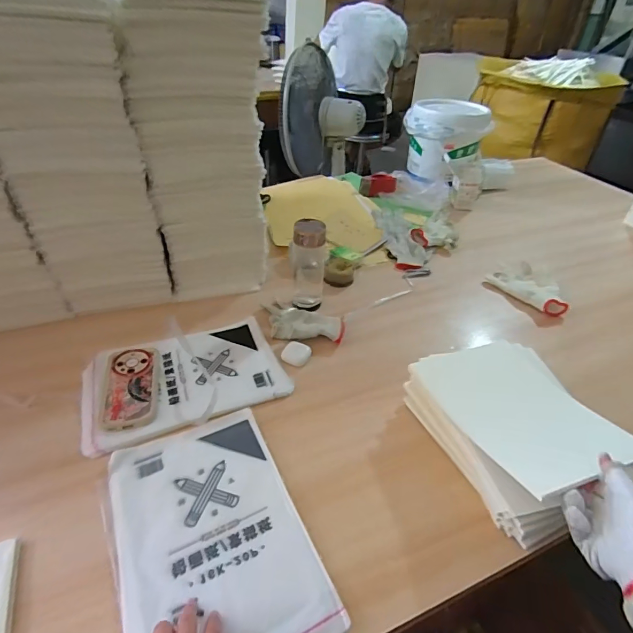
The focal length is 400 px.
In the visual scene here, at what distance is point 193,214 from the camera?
742 mm

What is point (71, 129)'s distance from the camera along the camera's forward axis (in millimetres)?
565

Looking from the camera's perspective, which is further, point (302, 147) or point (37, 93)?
point (302, 147)

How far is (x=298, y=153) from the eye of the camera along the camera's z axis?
55.43 inches

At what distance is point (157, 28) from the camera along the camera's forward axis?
0.521 m

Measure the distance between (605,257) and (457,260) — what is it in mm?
396

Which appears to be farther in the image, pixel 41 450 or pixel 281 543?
pixel 41 450

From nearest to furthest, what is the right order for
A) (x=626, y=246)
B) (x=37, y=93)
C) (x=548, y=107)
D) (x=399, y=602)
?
1. (x=399, y=602)
2. (x=37, y=93)
3. (x=626, y=246)
4. (x=548, y=107)

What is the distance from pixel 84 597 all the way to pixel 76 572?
0.032 metres

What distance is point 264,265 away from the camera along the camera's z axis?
2.940 ft

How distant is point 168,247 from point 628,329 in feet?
3.094

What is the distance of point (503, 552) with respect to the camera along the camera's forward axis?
49.4 cm

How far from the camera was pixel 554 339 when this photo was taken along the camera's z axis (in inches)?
31.92

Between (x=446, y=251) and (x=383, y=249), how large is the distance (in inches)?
6.49

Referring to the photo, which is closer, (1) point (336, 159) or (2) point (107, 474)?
(2) point (107, 474)

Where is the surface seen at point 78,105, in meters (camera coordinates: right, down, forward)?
(-0.322, -0.286, 0.544)

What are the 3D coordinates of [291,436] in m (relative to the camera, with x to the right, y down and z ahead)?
(-0.038, 0.185, 0.618)

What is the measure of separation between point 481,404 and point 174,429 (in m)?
0.457

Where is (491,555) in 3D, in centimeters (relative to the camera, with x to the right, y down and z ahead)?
(21.4, 29.2, 49.2)

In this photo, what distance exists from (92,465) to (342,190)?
3.115ft

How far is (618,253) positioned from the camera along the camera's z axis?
3.488ft

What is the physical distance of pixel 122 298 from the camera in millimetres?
820

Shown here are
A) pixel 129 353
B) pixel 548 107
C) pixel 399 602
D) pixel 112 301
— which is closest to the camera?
pixel 399 602
